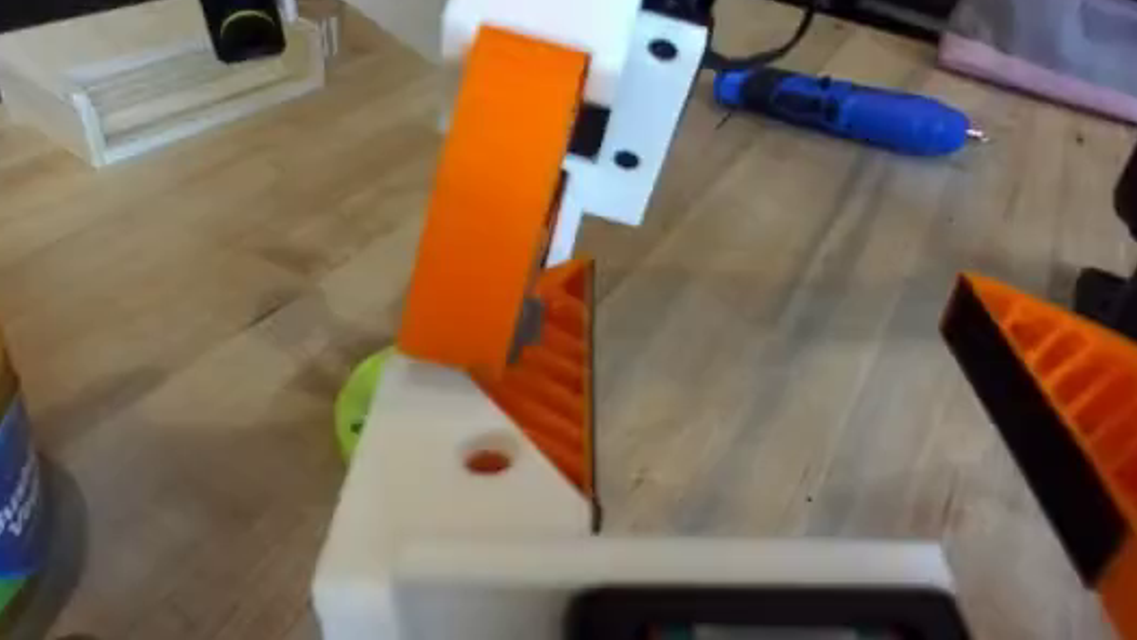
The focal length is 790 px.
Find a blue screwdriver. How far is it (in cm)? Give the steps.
Location: (911, 124)
Opposite edges: (714, 84), (985, 139)
Size in pixels = √((985 − 714)² + (139 − 84)²) = 277 px
Physical size ≈ 24.8 cm
Distance from the camera = focal length × physical size / size in pixels = 790 × 24.8 / 277 = 70.7 cm
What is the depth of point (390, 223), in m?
0.510
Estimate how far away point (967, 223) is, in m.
0.590
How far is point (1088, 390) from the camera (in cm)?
13.6
